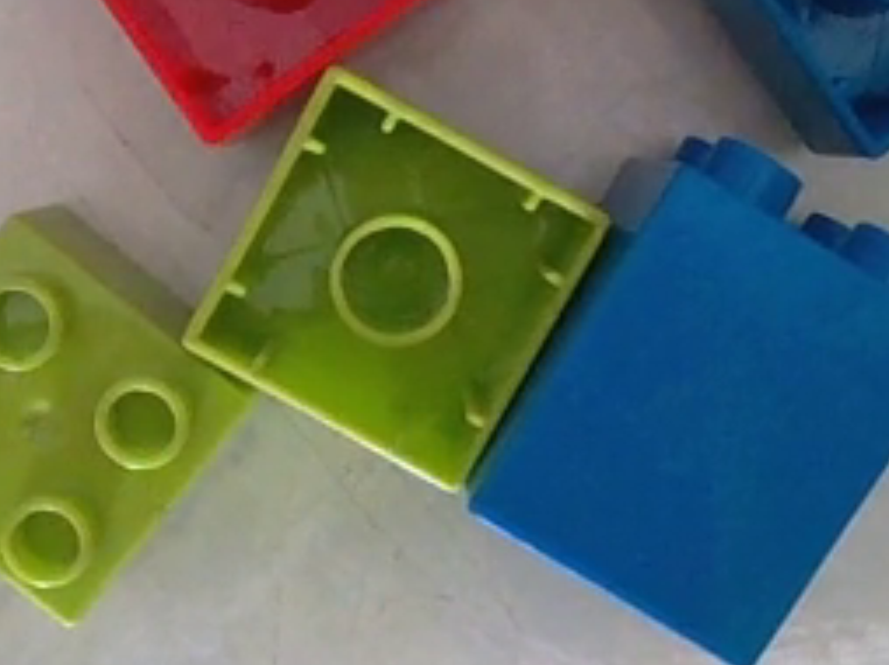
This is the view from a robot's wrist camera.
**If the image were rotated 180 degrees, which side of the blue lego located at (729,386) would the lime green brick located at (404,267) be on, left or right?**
right

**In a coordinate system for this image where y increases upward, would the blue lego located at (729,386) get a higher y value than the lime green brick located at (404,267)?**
no

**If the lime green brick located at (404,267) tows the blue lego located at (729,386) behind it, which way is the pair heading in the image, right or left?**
left

